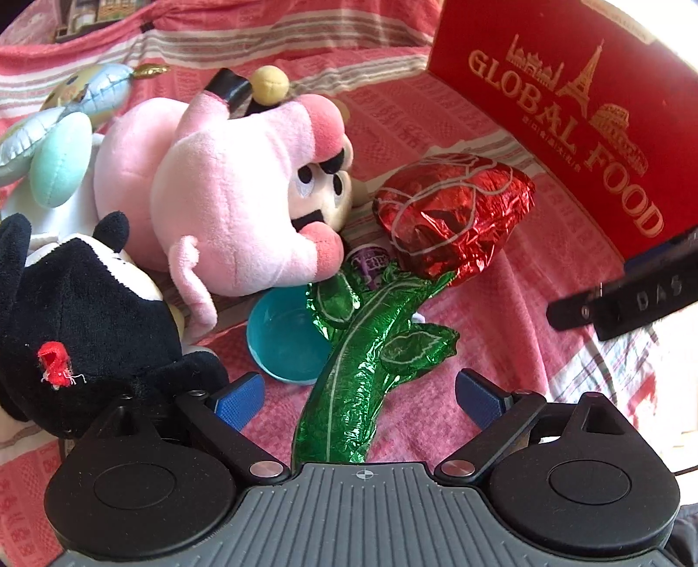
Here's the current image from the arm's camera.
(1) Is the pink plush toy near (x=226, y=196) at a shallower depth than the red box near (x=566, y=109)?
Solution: yes
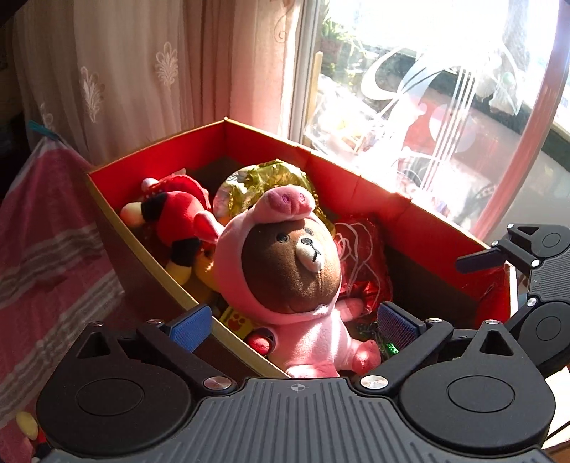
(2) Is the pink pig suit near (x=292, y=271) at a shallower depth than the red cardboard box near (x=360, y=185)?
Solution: yes
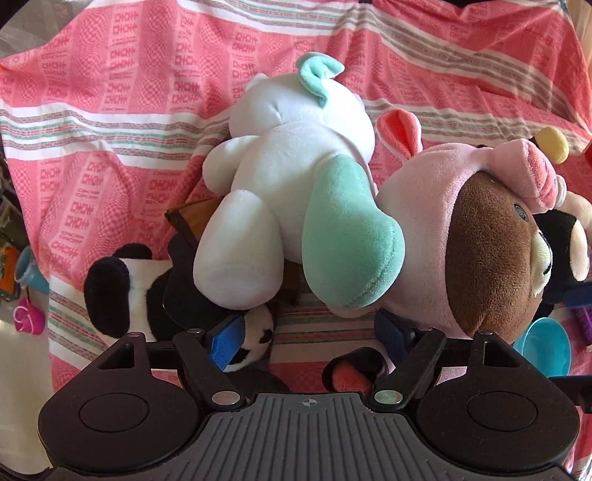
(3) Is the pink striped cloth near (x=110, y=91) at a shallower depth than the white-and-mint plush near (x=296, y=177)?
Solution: no
